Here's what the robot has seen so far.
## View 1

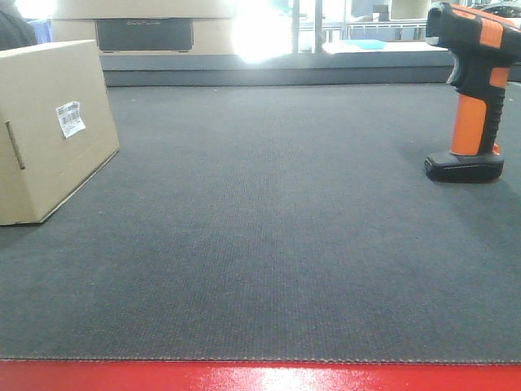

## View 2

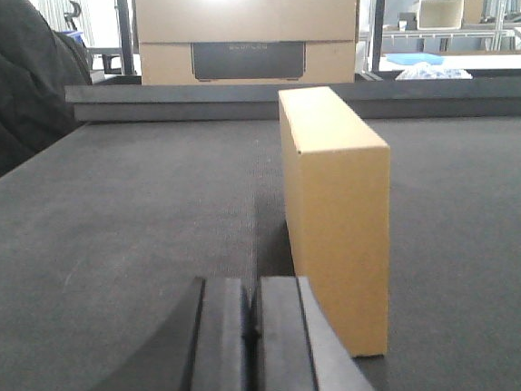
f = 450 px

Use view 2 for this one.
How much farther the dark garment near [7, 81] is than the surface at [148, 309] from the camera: 680 millimetres.
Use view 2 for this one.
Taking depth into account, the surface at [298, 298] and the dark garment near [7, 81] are 1171 millimetres apart.
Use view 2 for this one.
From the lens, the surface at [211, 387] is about 79 millimetres away.
